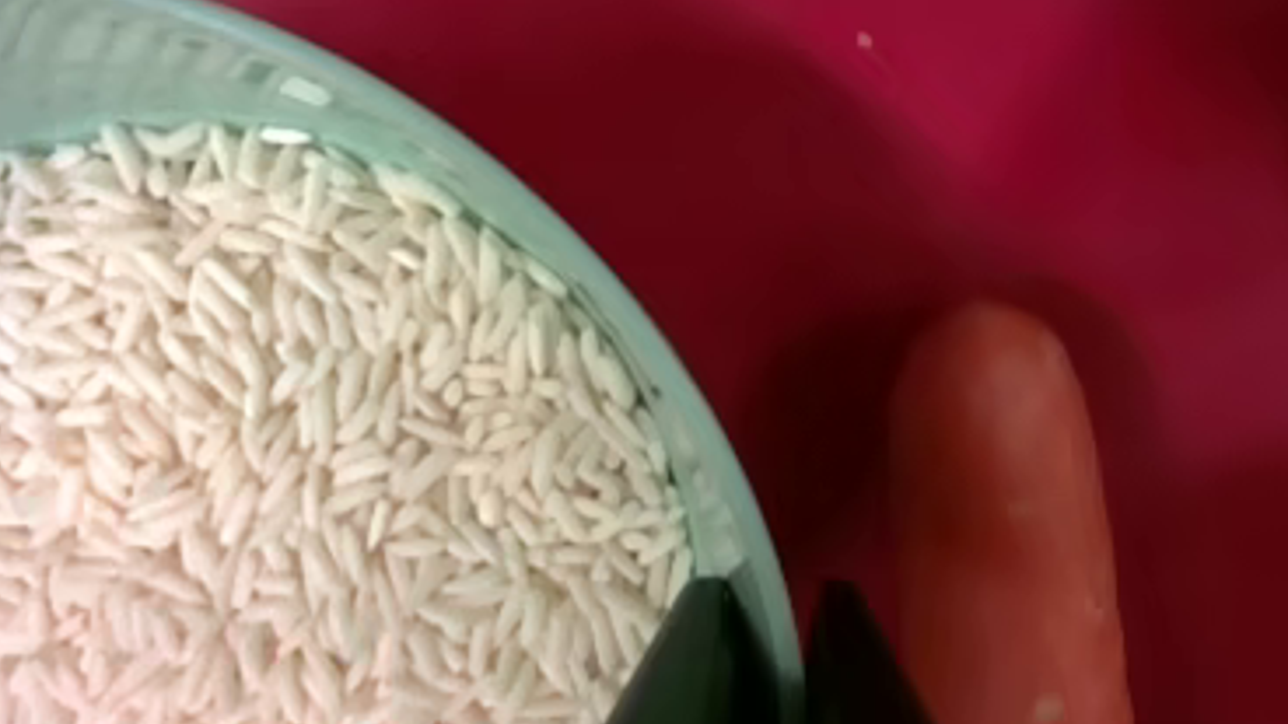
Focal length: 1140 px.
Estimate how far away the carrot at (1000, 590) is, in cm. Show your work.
Real span ~ 2.1 cm
Opposite edges: (901, 605), (1112, 574)
Span in pixels = sqrt((1112 - 901)**2 + (605 - 574)**2) = 213 px
Distance = focal length * real span / span in pixels = 1140 * 2.1 / 213 = 11.2 cm
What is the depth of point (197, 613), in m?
0.106
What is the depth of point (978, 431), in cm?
11.1
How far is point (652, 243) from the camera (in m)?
0.119
